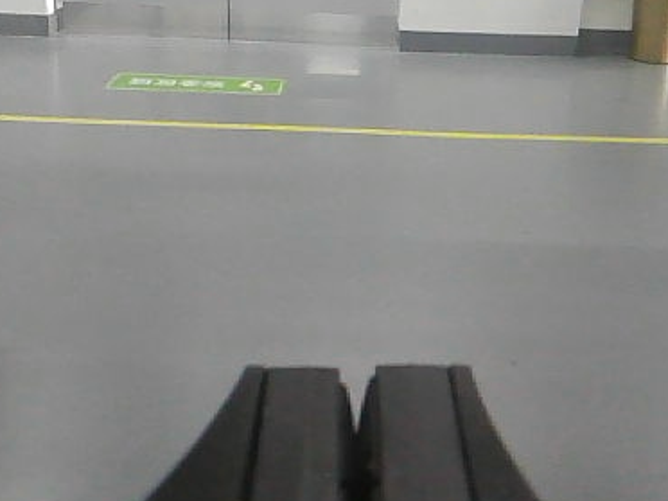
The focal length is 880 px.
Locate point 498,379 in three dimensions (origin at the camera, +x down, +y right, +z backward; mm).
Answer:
(258, 331, -1812)

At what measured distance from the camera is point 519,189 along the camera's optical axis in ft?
9.035

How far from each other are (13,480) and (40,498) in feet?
0.235

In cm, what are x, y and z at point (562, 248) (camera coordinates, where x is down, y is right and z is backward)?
(-0.6, 61.2, -237.2)

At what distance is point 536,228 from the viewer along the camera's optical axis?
249.2 centimetres

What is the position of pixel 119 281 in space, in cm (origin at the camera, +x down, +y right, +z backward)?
(7.1, -51.1, -214.2)

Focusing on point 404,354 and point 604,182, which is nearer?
point 404,354

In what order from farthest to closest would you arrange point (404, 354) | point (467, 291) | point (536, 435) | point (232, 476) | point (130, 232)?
point (130, 232) → point (467, 291) → point (404, 354) → point (536, 435) → point (232, 476)

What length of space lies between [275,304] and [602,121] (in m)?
1.951

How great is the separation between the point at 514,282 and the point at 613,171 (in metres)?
0.957

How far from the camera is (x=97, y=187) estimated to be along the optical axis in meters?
2.670

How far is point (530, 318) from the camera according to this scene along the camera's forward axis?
2.035m

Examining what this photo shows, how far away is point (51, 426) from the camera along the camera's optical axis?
1645 mm

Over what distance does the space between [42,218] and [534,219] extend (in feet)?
4.536

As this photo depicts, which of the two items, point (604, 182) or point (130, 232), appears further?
point (604, 182)

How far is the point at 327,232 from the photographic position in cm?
242.4

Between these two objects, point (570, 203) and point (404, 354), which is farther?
point (570, 203)

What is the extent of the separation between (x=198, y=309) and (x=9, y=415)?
486mm

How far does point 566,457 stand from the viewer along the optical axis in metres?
1.610

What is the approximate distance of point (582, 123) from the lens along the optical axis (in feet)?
11.262

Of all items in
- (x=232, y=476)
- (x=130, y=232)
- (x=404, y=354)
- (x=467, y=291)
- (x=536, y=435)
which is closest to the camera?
(x=232, y=476)

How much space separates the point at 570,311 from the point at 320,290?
58.1 cm

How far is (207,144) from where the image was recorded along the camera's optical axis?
3072 millimetres
